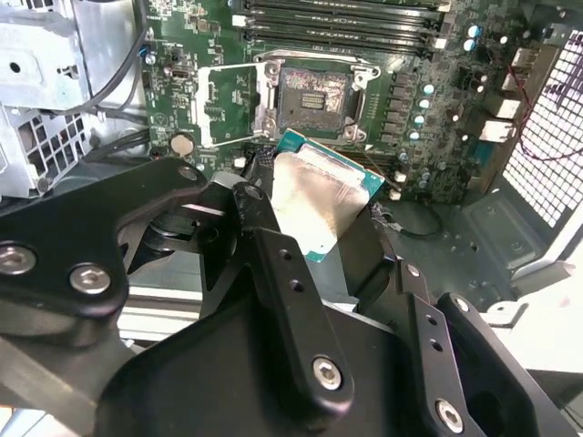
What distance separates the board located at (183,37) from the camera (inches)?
roughly 11.0 inches
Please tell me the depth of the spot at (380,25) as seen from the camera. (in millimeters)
roughly 270 millimeters
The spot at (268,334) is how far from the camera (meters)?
roughly 0.071 meters
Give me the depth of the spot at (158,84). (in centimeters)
roughly 30.0 centimeters
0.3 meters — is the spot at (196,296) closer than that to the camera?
yes
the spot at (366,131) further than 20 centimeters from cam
yes
